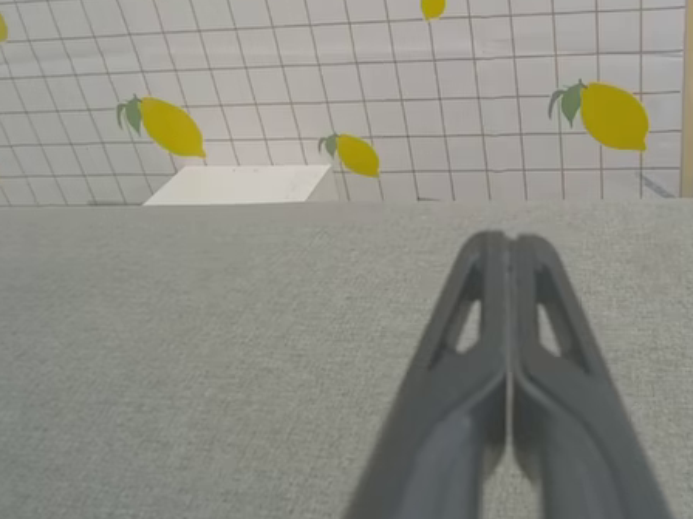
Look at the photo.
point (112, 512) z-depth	285 mm
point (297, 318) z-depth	360 mm
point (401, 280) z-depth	369 mm
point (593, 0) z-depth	785 mm
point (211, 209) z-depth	492 mm
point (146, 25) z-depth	982 mm
